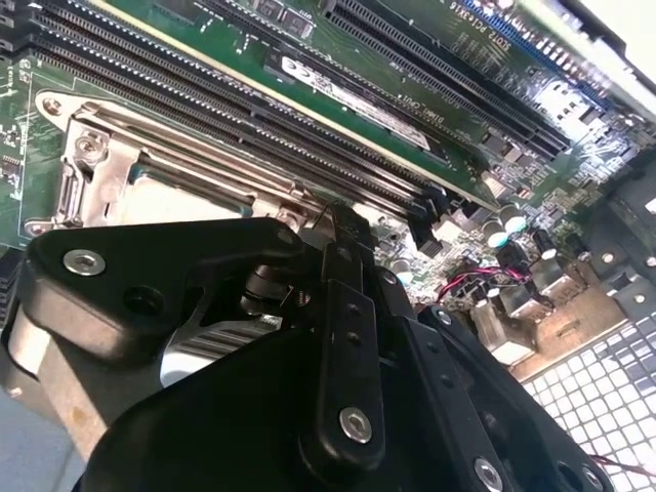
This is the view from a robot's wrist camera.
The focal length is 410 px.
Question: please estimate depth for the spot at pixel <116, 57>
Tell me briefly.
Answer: 11.0 centimeters, roughly.

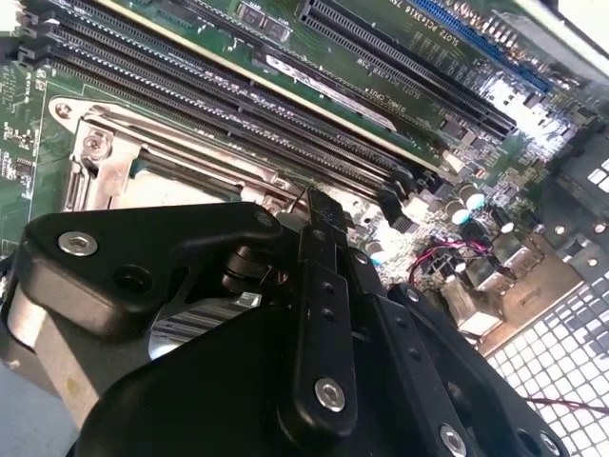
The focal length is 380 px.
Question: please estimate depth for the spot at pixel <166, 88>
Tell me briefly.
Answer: 12.4 centimeters, roughly.

